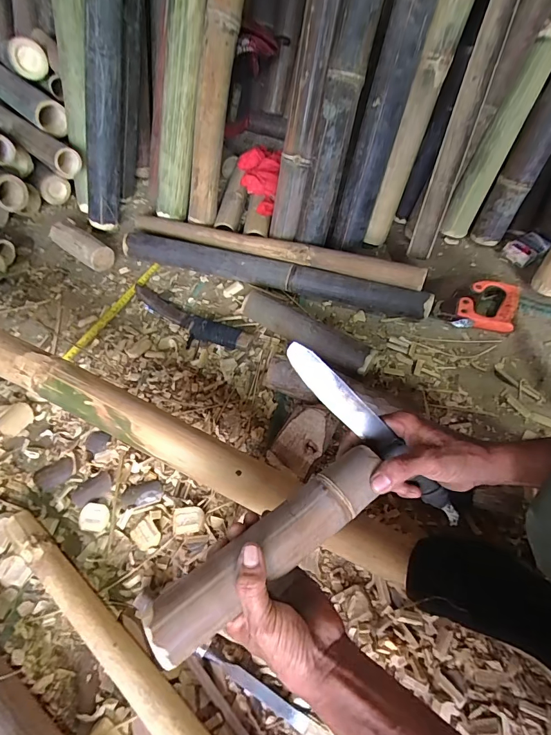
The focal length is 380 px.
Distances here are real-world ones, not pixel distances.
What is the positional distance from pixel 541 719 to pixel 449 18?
3.393 feet

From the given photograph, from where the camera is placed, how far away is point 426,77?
2.216ft

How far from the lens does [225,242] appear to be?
82.0 centimetres

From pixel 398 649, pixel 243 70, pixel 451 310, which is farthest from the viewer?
pixel 243 70

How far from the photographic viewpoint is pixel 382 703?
0.963 ft

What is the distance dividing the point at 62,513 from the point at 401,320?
2.200 ft

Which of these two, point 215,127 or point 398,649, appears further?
point 215,127

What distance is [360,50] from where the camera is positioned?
61.3cm

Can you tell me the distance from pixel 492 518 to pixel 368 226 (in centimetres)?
59.2

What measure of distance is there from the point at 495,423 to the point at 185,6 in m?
0.950

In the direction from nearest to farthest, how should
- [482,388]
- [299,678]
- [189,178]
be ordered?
[299,678]
[482,388]
[189,178]

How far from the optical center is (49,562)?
50.0 centimetres

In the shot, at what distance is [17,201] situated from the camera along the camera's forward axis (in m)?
0.842

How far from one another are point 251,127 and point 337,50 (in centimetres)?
52.7

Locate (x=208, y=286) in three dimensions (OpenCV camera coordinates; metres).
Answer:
(-0.142, -0.172, 0.813)

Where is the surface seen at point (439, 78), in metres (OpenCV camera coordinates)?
(0.298, -0.524, 0.695)

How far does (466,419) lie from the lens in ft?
2.110

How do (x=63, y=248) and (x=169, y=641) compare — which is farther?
(x=63, y=248)

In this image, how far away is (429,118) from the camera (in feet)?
2.471

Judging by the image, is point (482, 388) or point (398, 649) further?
point (482, 388)

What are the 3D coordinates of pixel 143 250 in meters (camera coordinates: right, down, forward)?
(-0.285, -0.253, 0.828)

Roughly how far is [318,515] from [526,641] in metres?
0.268

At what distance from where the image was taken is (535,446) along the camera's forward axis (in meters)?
0.385
